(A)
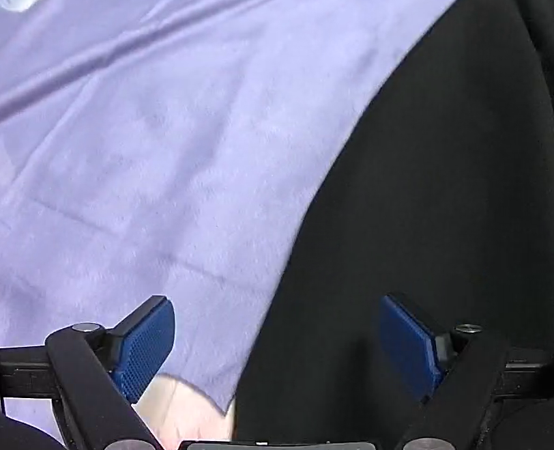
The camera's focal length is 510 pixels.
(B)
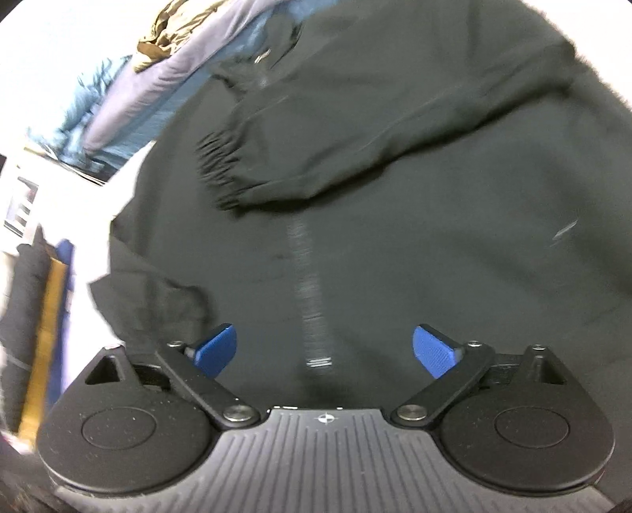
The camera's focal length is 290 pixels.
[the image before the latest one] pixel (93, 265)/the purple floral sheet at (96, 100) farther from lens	purple floral sheet at (96, 100)
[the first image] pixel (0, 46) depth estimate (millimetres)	300
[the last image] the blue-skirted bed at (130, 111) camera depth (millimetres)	824
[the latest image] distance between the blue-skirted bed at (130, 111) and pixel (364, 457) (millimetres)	1233
